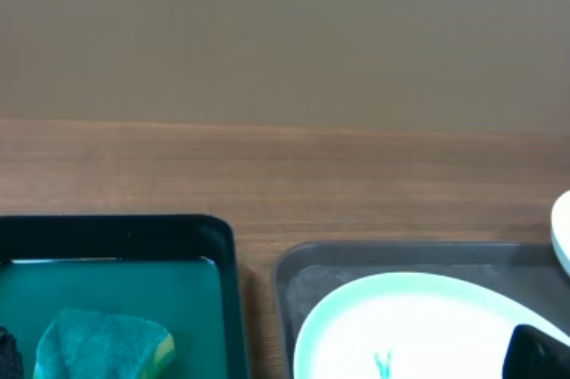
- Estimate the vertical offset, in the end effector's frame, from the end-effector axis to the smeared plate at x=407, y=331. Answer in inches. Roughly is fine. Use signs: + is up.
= -6
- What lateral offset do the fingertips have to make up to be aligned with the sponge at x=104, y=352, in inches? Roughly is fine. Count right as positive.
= -3
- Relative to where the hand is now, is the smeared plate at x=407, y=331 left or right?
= right
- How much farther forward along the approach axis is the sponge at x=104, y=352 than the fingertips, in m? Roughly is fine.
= 0.12
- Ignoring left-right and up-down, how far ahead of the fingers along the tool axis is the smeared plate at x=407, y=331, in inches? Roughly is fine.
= 7
